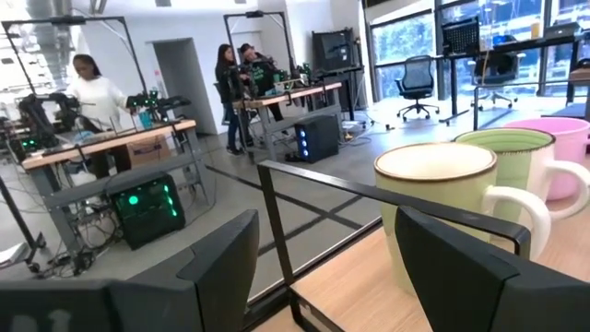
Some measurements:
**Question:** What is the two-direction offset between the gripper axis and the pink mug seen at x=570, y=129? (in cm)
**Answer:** 32.8 cm to the right, then 2.4 cm down.

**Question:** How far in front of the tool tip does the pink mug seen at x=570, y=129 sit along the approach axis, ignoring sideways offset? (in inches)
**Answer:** 10.5 in.

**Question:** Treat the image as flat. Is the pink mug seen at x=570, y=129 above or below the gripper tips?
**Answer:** Above.

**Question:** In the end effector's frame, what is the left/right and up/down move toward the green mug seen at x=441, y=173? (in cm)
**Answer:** 9.9 cm to the right, then 2.6 cm down.

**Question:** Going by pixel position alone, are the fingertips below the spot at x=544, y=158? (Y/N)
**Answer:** Y.

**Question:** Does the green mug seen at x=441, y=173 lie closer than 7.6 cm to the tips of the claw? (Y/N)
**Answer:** N.

